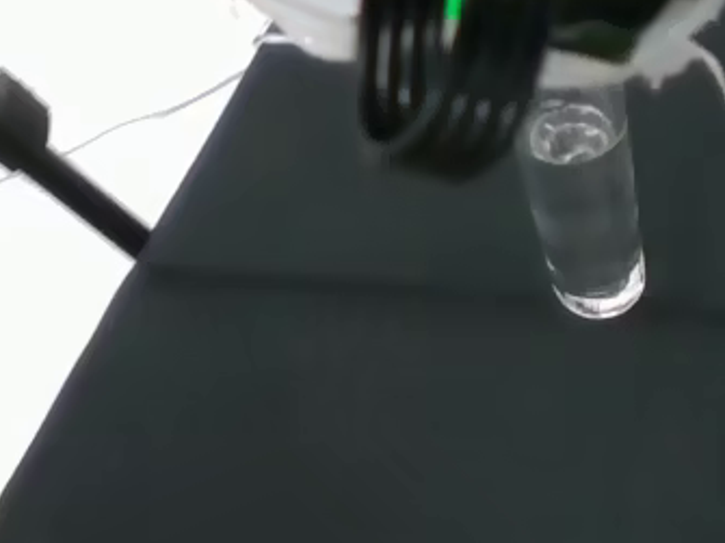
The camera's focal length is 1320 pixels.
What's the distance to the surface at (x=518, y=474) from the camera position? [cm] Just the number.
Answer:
48.6
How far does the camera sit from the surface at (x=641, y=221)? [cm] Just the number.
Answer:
56.5
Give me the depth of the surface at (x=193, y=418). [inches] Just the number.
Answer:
21.1
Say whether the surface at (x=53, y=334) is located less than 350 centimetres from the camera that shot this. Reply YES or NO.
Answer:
YES.
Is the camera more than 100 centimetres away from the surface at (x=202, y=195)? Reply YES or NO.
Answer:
NO.
